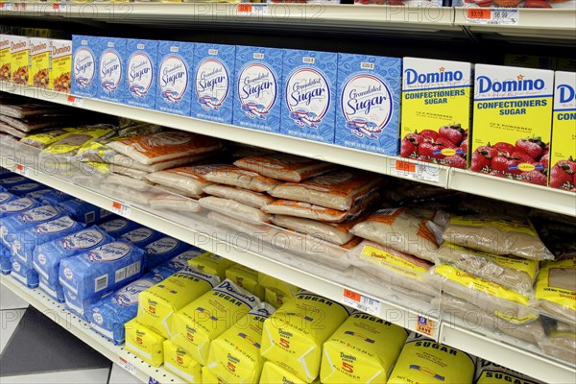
How much is the distance from the domino confectioners sugar box at (512,122) to the blue plastic wrapper at (102,269)?
A. 511 mm
B. 976 mm
=> B. 976 mm
The price tag on shelf at (492,16) to point (347,207), how far?
A. 414 mm
B. 255 mm
=> A. 414 mm
From the camera's point of view, how much farther is the blue plastic wrapper at (102,269) than the yellow domino sugar bag at (301,333)?
A. 99 mm
B. 326 mm
C. 591 mm
D. 180 mm
=> B. 326 mm
